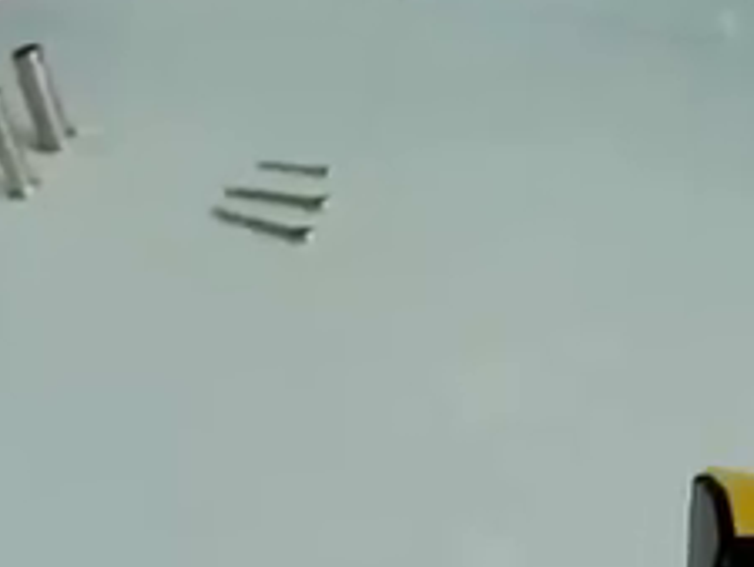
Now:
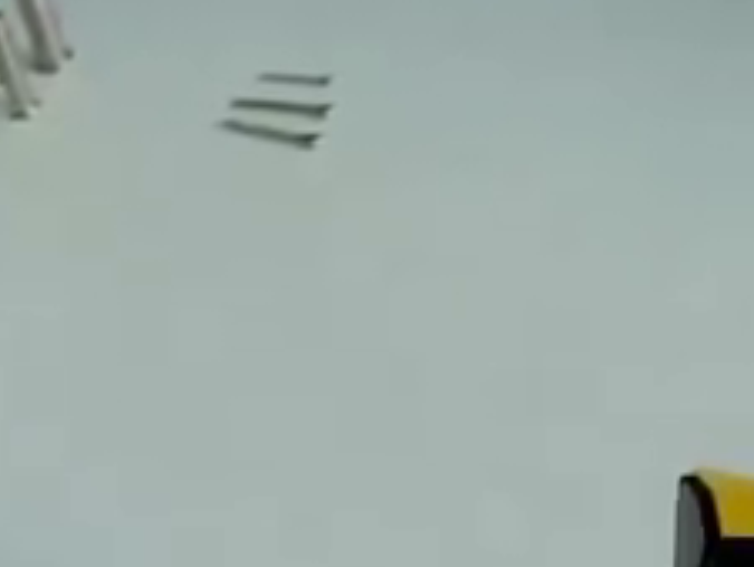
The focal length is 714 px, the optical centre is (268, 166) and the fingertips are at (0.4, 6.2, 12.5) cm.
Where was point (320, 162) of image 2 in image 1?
[317, 250]
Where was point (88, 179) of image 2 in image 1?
[78, 264]
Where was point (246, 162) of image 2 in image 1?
[243, 249]
